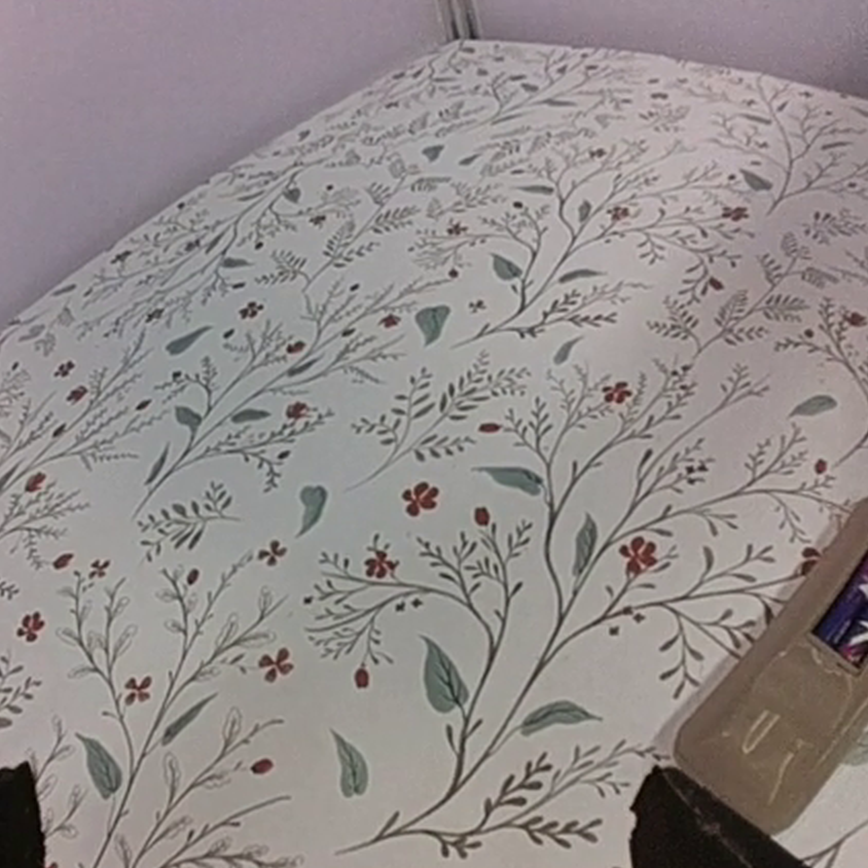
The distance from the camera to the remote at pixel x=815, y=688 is 0.175 m.
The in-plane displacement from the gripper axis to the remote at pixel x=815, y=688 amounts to 0.148 m to the right and 0.051 m down.
